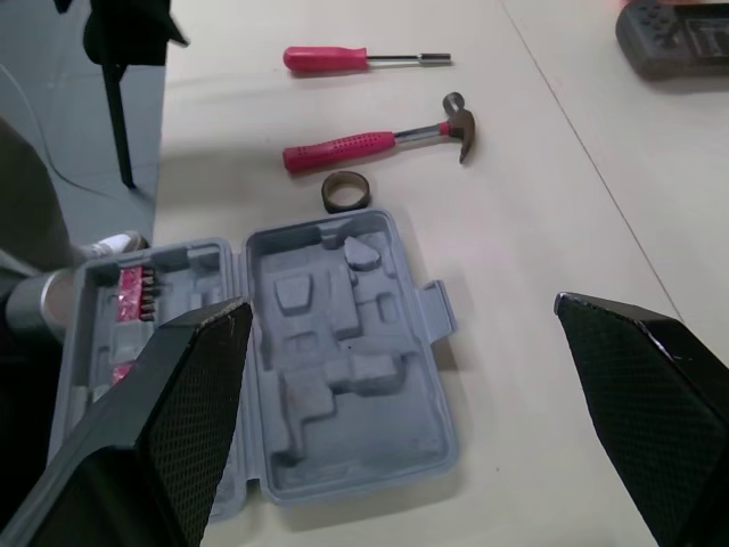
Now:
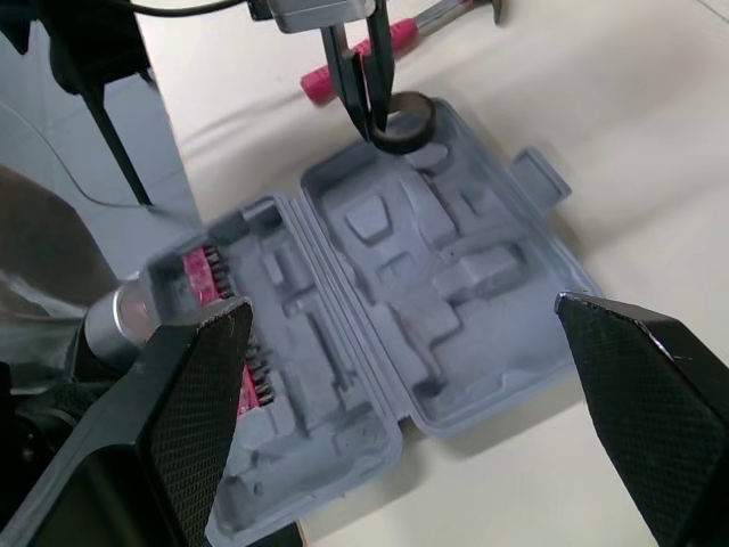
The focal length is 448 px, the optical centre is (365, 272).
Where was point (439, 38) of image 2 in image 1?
[410, 156]
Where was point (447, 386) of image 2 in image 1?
[303, 462]
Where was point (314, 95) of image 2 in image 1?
[290, 166]
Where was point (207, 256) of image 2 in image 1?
[143, 277]
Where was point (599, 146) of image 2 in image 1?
[500, 296]
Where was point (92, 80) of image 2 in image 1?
[118, 58]
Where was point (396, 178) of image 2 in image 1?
[329, 265]
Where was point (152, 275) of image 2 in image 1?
[87, 276]
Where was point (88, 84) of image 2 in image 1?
[112, 60]
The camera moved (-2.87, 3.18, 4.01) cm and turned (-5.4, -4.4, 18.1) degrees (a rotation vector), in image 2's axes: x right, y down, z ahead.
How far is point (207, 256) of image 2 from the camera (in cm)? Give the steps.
In image 1: (143, 277)
Lens distortion: small
With the camera's turn undone = (143, 277) rotated by (5.4, 4.4, -18.1) degrees = (190, 297)
Parallax in y = 297 - 256 = 41 px
Pixels from centre = 297 - 272 = 25 px
Depth = (focal length * move down - pixels from centre * move ahead) / parallax = (448 * 3.18 - 25 * 4.01) / 41 = (1424.64 - 100.25) / 41 = 1324.39 / 41 = 32.3 cm
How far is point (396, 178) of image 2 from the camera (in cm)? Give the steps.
In image 1: (329, 265)
Lens distortion: small
With the camera's turn undone = (329, 265) rotated by (5.4, 4.4, -18.1) degrees = (356, 230)
Parallax in y = 230 - 178 = 52 px
Pixels from centre = 230 - 272 = -42 px
Depth = (focal length * move down - pixels from centre * move ahead) / parallax = (448 * 3.18 - (-42) * 4.01) / 52 = (1424.64 - (-168.42)) / 52 = 1593.06 / 52 = 30.6 cm
